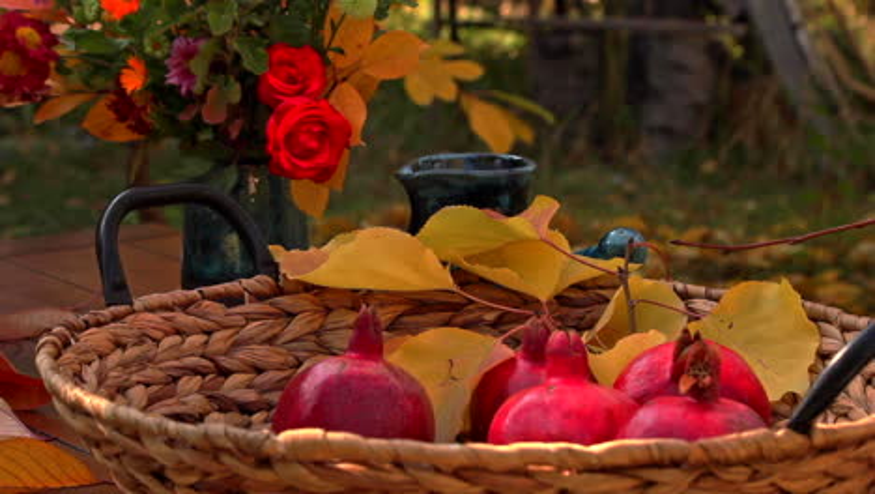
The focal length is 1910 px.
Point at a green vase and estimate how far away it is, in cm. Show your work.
Position in the image: (221, 238)
Edge pixels: (182, 277), (286, 178)
Apparent size = √((286 - 182)² + (277 - 178)²) = 144 px
Real size ≈ 10.5 cm
Distance from the camera = focal length · real size / apparent size = 1910 · 10.5 / 144 = 139.3 cm
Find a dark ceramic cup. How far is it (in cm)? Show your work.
Position in the image: (466, 184)
Edge pixels: (404, 188), (531, 178)
Apparent size = √((531 - 404)² + (188 - 178)²) = 127 px
Real size ≈ 8.4 cm
Distance from the camera = focal length · real size / apparent size = 1910 · 8.4 / 127 = 126.3 cm
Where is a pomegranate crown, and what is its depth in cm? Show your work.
Position in the image: (698, 371)
Edge pixels: (696, 334), (702, 399)
Apparent size = √((702 - 696)² + (399 - 334)²) = 65 px
Real size ≈ 3.2 cm
Distance from the camera = focal length · real size / apparent size = 1910 · 3.2 / 65 = 94.0 cm
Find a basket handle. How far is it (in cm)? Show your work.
Position in the image: (169, 199)
Edge pixels: (98, 242), (249, 217)
Apparent size = √((249 - 98)² + (242 - 217)²) = 153 px
Real size ≈ 9.2 cm
Distance from the camera = focal length · real size / apparent size = 1910 · 9.2 / 153 = 114.8 cm
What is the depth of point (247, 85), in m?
1.365
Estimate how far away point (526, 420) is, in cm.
93.0
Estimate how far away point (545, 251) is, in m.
1.121
